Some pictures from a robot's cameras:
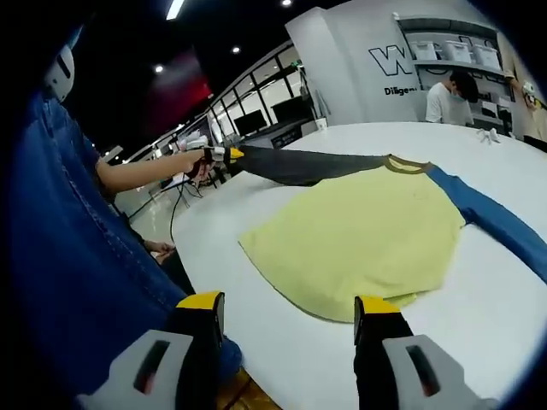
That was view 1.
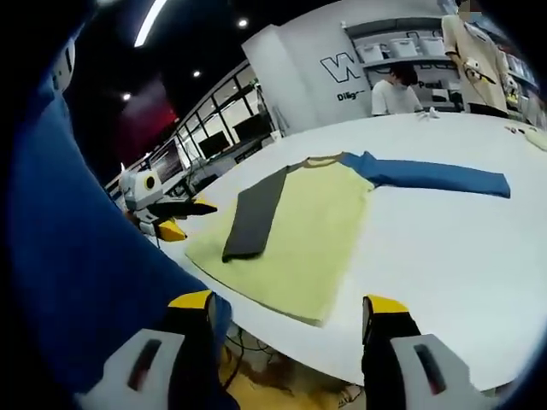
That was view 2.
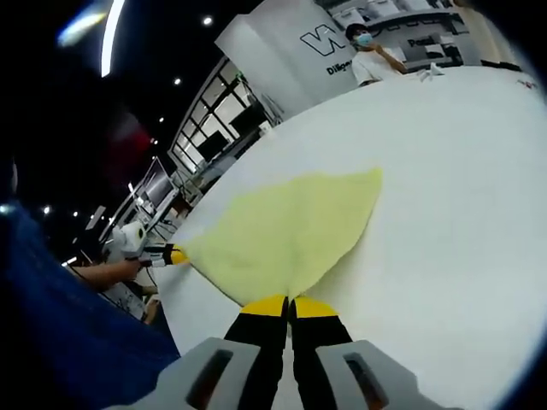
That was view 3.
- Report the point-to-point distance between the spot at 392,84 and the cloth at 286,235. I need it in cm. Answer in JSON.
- {"result_cm": 75.5}
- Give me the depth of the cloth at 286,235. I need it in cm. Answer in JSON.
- {"result_cm": 21.6}
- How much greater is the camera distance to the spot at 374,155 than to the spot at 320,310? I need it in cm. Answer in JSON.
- {"result_cm": 16.2}
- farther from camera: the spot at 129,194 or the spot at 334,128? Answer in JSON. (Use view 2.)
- {"result": "spot at 334,128"}
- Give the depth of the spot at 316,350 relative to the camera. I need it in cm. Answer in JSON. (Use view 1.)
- {"result_cm": 14.8}
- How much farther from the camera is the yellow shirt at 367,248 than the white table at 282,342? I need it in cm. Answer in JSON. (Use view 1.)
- {"result_cm": 7.1}
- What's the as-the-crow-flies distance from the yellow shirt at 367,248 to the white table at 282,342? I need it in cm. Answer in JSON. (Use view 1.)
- {"result_cm": 17.3}
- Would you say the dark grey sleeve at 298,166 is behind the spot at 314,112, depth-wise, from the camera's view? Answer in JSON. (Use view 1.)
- {"result": false}
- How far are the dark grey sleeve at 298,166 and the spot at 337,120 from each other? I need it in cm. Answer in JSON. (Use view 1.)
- {"result_cm": 245.9}
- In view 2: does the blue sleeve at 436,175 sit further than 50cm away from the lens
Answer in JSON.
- {"result": false}
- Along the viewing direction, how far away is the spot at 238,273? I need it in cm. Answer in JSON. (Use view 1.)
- {"result_cm": 29.4}
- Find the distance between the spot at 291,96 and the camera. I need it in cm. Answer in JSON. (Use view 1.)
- {"result_cm": 338.5}
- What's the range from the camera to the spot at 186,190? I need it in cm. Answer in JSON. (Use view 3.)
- {"result_cm": 432.0}
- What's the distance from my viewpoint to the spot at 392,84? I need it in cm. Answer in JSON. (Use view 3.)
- {"result_cm": 49.1}
